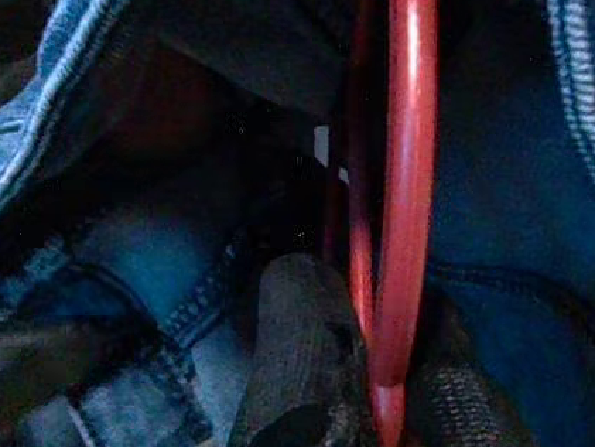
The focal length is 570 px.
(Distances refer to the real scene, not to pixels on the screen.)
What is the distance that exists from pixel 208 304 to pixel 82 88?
0.114m

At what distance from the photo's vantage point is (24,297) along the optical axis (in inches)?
7.07

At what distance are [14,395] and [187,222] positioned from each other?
73 millimetres

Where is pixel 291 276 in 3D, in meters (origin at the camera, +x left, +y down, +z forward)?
(0.001, 0.008, 0.083)

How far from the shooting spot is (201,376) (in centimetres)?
20.0

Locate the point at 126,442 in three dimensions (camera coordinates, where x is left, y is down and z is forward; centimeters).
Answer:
(5.6, 7.1, 18.5)

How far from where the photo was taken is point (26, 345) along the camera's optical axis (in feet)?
0.538

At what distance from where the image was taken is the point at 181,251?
7.72 inches

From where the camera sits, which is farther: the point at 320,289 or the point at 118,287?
the point at 118,287

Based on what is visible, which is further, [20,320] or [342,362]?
[20,320]

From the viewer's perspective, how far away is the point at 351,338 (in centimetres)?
7.0

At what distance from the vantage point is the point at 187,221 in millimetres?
196

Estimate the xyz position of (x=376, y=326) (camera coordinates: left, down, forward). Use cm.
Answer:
(-0.9, 1.2, 6.4)

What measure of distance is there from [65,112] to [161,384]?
0.121 m

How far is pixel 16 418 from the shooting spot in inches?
6.63

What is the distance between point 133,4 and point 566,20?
2.34 inches

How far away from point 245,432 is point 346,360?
1.4 centimetres

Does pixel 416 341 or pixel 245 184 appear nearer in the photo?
pixel 416 341

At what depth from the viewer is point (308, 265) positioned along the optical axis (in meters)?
0.086

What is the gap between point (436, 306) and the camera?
75 millimetres

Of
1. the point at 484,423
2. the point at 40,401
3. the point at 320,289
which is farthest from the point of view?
the point at 40,401

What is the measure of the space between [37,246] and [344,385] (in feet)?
0.472

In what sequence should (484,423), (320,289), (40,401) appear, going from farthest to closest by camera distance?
(40,401) → (320,289) → (484,423)
